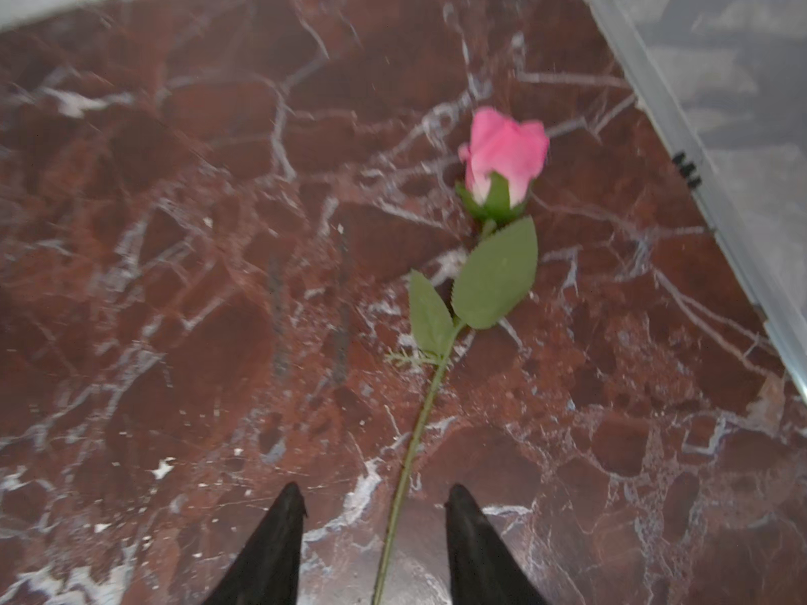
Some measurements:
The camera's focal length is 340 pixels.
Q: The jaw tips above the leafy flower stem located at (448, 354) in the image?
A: No.
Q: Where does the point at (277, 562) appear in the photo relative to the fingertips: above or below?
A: In the photo, the point at (277, 562) is below the fingertips.
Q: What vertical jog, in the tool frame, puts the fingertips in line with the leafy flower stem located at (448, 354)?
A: In the gripper's frame, the vertical correction needed to align with the leafy flower stem located at (448, 354) is 40 millimetres down.
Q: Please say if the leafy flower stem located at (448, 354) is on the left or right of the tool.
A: For the leafy flower stem located at (448, 354), it's right.
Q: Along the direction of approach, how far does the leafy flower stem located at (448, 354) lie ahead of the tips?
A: 124 millimetres or so.
